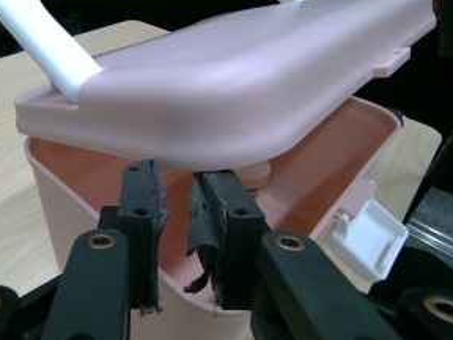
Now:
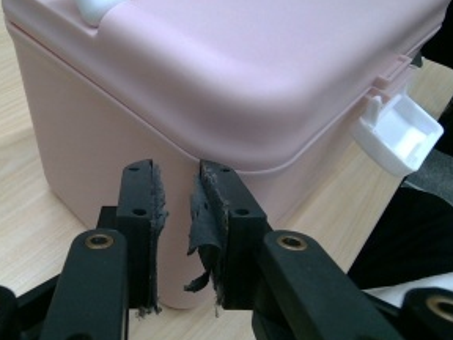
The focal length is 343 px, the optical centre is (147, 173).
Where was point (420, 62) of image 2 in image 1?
[401, 121]
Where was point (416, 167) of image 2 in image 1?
[384, 274]
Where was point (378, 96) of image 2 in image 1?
[345, 215]
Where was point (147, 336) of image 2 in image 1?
out of view
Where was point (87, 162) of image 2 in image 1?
hidden
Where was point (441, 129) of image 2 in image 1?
[406, 231]
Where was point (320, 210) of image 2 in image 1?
hidden
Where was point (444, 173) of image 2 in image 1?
[445, 207]
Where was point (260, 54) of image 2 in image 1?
hidden
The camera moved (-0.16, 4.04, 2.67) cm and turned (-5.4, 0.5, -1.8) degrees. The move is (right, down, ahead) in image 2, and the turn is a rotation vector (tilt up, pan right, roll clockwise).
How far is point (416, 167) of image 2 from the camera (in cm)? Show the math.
Same point in image 1: (384, 274)
Lens distortion: small
Corrected for the turn = (384, 274) rotated by (5.4, -0.5, 1.8) degrees = (371, 246)
Disparity in y = 246 - 167 = 79 px
Pixels from centre = 246 - 173 = 73 px
Depth = (focal length × move down - pixels from centre × move ahead) / disparity = (343 × 4.04 - 73 × 2.67) / 79 = (1385.72 - 194.91) / 79 = 1190.81 / 79 = 15.1 cm
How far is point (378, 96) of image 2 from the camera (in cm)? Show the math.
Same point in image 1: (345, 215)
Lens distortion: small
Corrected for the turn = (345, 215) rotated by (5.4, -0.5, 1.8) degrees = (339, 188)
Disparity in y = 188 - 96 = 92 px
Pixels from centre = 188 - 173 = 15 px
Depth = (focal length × move down - pixels from centre × move ahead) / disparity = (343 × 4.04 - 15 × 2.67) / 92 = (1385.72 - 40.05) / 92 = 1345.67 / 92 = 14.6 cm
